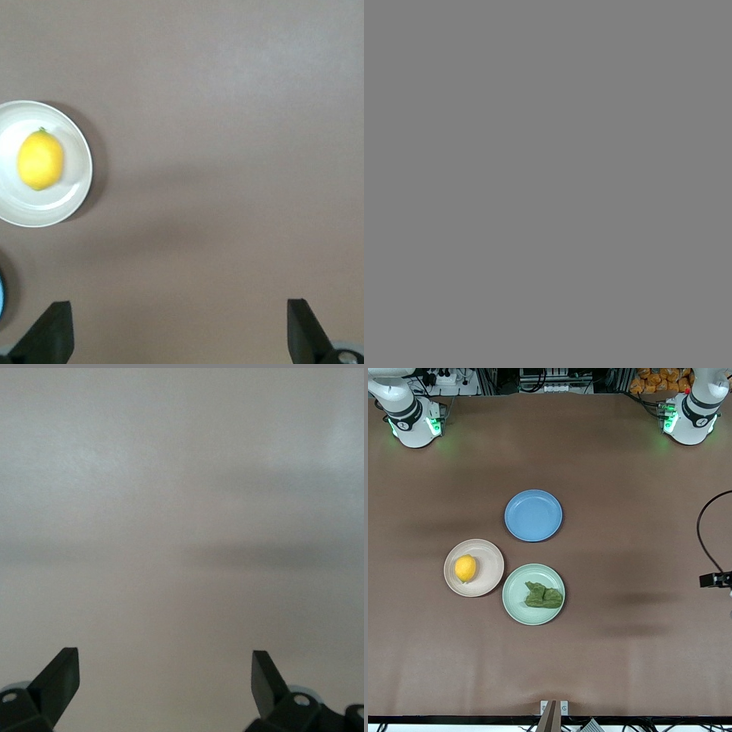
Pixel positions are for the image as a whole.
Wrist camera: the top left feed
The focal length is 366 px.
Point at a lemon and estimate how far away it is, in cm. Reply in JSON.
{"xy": [39, 158], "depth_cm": 51.8}
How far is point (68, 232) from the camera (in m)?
0.602
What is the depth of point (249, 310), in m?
0.613
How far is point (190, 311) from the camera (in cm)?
61.8
